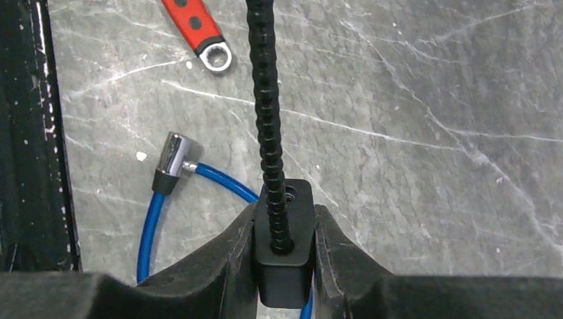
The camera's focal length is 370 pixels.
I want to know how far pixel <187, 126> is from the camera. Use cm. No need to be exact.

It's 39 cm away.

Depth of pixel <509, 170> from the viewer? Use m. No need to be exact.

Estimated at 0.39 m.

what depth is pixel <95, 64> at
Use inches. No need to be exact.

Around 15 in.

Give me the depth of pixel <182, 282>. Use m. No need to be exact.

It's 0.07 m away.

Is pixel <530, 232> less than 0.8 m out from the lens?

Yep.

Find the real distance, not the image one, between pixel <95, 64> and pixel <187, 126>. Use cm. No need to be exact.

Just about 12 cm.

